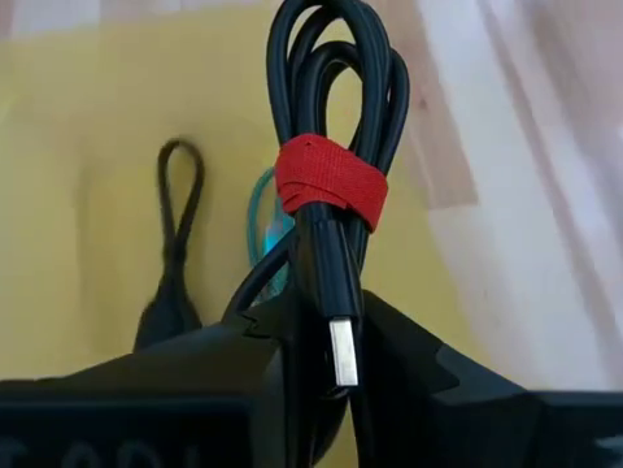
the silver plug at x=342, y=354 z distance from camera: 3.2 inches
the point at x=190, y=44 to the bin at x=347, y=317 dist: not visible
